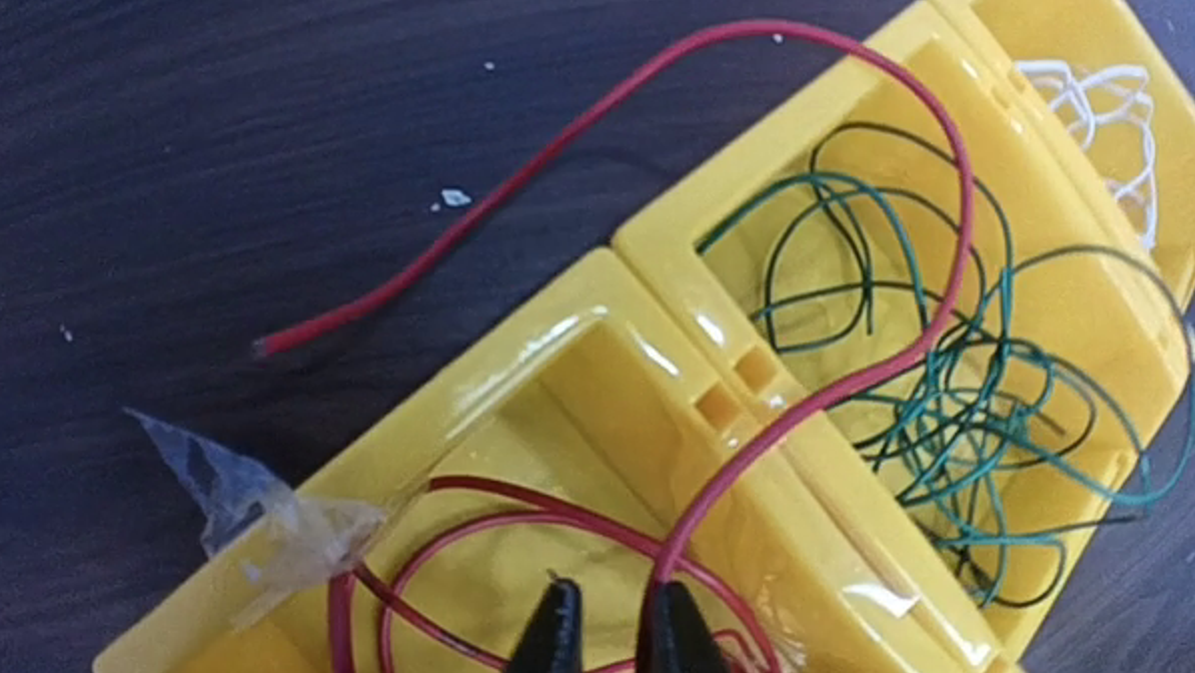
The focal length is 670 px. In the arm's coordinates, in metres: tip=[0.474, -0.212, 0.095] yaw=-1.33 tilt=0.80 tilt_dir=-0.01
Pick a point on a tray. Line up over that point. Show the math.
Tray: at (555, 341)
Where the gripper would land: (540, 557)
Offset right in the image ≈ -0.009 m, after correcting for the viewing angle (in raw pixels, the point is right of the landing spot)
Offset up in the image ≈ 0.042 m
Image right, in the arm's axes = (cos(yaw), sin(yaw)) = (cos(-1.33), sin(-1.33)) = (0.238, -0.971)
Image up, in the arm's axes = (-sin(yaw), cos(yaw)) = (0.971, 0.238)
Move = offset right × image right + offset up × image up = -0.009 × (0.238, -0.971) + 0.042 × (0.971, 0.238) = (0.039, 0.019) m
New position = tip + move = (0.474, -0.212) + (0.039, 0.019) = (0.513, -0.193) m
Distance to move = √(0.039² + 0.019²) = 0.043 m
Already lined up (within 0.02 m)? 0.043 ≥ 0.02, so no
